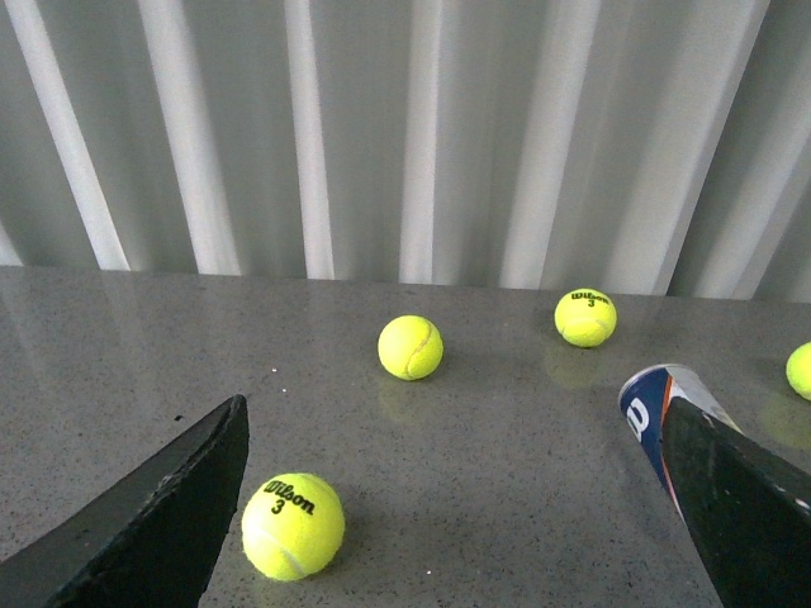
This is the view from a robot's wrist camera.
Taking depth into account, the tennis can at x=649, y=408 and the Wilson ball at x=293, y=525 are 276mm apart.
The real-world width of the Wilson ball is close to 67mm.
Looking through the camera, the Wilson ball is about 314mm away.
